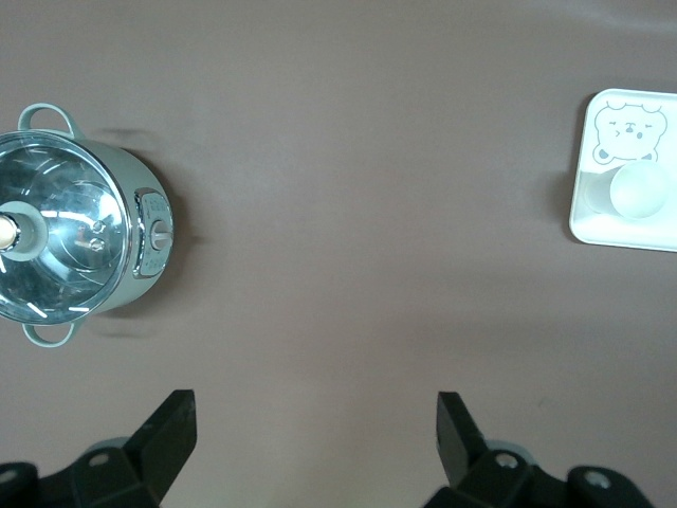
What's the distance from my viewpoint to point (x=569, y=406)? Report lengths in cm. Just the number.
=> 63.9
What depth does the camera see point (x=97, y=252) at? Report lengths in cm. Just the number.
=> 57.8
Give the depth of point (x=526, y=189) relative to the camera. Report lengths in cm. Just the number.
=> 60.6
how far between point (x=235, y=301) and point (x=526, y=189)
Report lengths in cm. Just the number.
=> 47.3
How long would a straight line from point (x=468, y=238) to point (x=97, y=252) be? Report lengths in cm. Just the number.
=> 53.8
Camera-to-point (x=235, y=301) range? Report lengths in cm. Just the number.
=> 64.1
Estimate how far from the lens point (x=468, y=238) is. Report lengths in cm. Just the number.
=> 61.7
